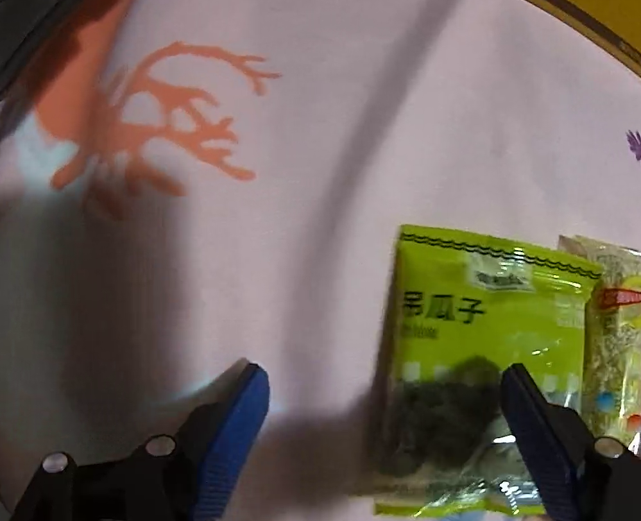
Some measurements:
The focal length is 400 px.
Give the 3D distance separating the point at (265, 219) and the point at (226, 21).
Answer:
roughly 10.1 centimeters
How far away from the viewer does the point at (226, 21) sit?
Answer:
The depth is 15.7 centimeters.
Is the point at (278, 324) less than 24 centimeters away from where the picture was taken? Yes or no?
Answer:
Yes.
